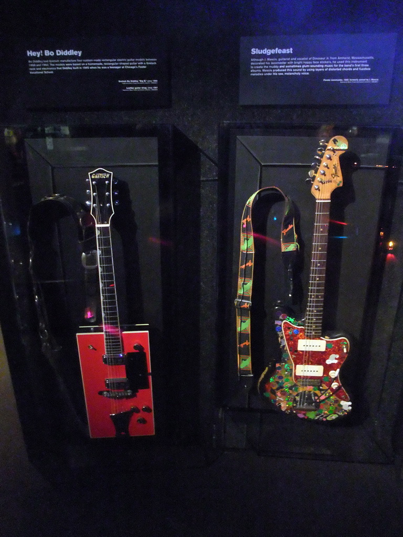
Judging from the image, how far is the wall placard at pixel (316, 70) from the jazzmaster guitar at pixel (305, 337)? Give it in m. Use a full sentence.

Taking depth into account, the wall placard at pixel (316, 70) and the jazzmaster guitar at pixel (305, 337) are 0.93 m apart.

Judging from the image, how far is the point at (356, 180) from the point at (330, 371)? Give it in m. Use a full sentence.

Taking depth into account, the point at (356, 180) and the point at (330, 371) are 0.71 m apart.

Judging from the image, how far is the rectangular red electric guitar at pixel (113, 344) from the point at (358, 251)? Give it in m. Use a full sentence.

Taking depth into account, the rectangular red electric guitar at pixel (113, 344) and the point at (358, 251) are 0.97 m apart.

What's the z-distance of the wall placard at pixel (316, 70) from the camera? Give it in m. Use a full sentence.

The wall placard at pixel (316, 70) is at a depth of 1.52 m.

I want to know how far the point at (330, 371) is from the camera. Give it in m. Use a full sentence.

The point at (330, 371) has a depth from the camera of 1.71 m.

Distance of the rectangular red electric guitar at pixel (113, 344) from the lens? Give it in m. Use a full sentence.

From where the picture was taken, the rectangular red electric guitar at pixel (113, 344) is about 1.71 m away.

